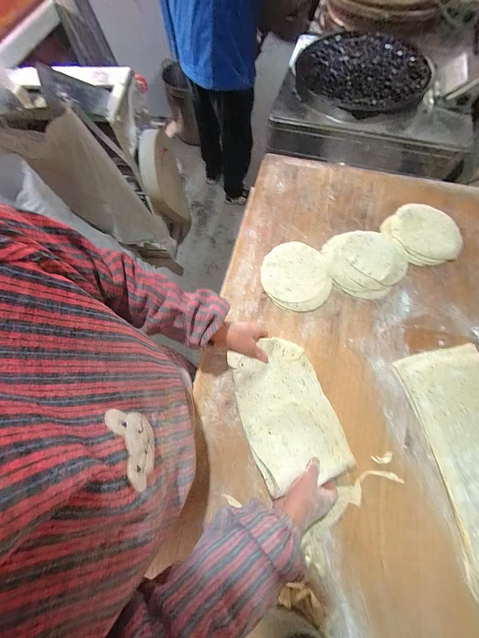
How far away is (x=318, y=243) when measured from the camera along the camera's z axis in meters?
0.597

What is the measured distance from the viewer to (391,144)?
0.969m

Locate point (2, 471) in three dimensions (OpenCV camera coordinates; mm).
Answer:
(-115, 74, 115)

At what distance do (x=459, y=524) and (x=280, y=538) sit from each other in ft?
1.126

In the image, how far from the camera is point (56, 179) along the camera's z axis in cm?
100.2

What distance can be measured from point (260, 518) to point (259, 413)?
0.546 feet

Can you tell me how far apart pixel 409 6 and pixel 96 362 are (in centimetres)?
182.2

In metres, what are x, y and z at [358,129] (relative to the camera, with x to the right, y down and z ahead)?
(0.480, -0.763, 0.950)

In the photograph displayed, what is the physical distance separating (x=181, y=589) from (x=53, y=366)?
0.923ft

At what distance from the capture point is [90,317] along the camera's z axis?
20.8 cm

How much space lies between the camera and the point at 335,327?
0.525m

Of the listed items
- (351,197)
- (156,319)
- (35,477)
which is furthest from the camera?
(351,197)

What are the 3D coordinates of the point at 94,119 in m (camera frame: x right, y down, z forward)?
(-0.555, -0.763, 0.903)

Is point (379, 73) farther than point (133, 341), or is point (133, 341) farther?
point (379, 73)

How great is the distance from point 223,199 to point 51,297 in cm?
183.0

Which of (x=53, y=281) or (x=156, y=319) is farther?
(x=156, y=319)

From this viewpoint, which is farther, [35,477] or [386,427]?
[386,427]

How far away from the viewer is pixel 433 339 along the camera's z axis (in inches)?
19.99

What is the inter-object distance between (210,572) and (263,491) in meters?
0.167

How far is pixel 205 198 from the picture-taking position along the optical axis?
183.3 cm

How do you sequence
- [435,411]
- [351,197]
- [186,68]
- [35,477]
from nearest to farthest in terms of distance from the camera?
1. [35,477]
2. [435,411]
3. [351,197]
4. [186,68]

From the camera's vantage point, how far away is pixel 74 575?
0.530ft

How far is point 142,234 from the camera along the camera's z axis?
1268mm
